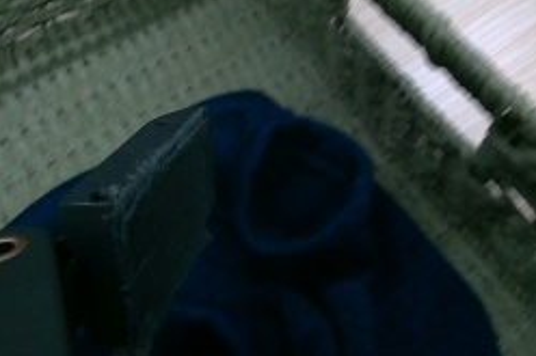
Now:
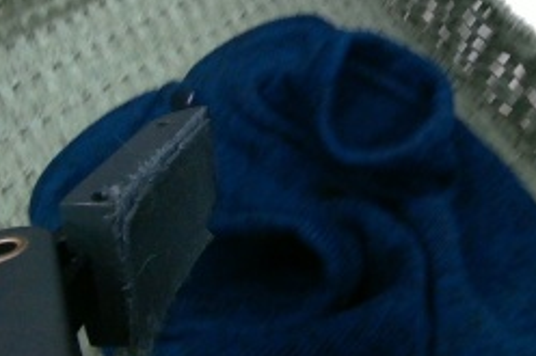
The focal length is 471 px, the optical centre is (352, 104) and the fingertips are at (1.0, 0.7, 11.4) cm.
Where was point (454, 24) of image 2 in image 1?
[381, 105]
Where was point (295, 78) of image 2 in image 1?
[227, 160]
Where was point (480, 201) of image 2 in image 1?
[403, 278]
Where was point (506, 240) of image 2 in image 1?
[426, 316]
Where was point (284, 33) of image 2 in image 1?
[224, 110]
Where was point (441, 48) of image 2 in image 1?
[375, 122]
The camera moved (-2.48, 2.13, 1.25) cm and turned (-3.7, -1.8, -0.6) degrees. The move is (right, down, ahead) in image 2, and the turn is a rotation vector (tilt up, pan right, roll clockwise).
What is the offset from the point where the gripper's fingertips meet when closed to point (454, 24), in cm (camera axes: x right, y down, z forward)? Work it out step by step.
Same point in image 1: (381, 105)
Lens distortion: small
Corrected for the turn = (381, 105) rotated by (3.7, 1.8, 0.6) degrees = (396, 75)
Parallax in x = 396 − 454 = -58 px
Pixels from centre = 396 − 352 = 44 px
Depth = (focal length × move right − pixels from centre × move ahead) ÷ parallax = (471 × (-2.48) − 44 × 1.25) ÷ (-58) = (-1168.08 − 55) ÷ (-58) = -1223.08 ÷ (-58) = 21.1 cm
Right of the camera = (x − centre x) × depth ÷ focal length = (454 − 352) × 21.1 ÷ 471 = 4.6 cm
Down from the camera = (y − centre y) × depth ÷ focal length = (24 − 104) × 21.1 ÷ 471 = -3.6 cm
From the fingertips = (right, down, depth) − fingertips = (4.6, -3.6, 21.1) − (1.0, 0.7, 11.4) = (3.6, -4.3, 9.7) cm
Between the fingers? no
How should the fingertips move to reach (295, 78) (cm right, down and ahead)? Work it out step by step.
Same point in image 1: (227, 160)
Lens distortion: small
Corrected for the turn = (227, 160) rotated by (3.7, 1.8, 0.6) degrees = (243, 128)
Parallax in x = 243 − 295 = -52 px
Pixels from centre = 243 − 352 = -109 px
Depth = (focal length × move right − pixels from centre × move ahead) ÷ parallax = (471 × (-2.48) − (-109) × 1.25) ÷ (-52) = (-1168.08 − (-136.25)) ÷ (-52) = -1031.83 ÷ (-52) = 19.8 cm
Right of the camera = (x − centre x) × depth ÷ focal length = (295 − 352) × 19.8 ÷ 471 = -2.4 cm
Down from the camera = (y − centre y) × depth ÷ focal length = (78 − 104) × 19.8 ÷ 471 = -1.1 cm
From the fingertips = (right, down, depth) − fingertips = (-2.4, -1.1, 19.8) − (1.0, 0.7, 11.4) = (-3.4, -1.8, 8.4) cm
Between the fingers? no
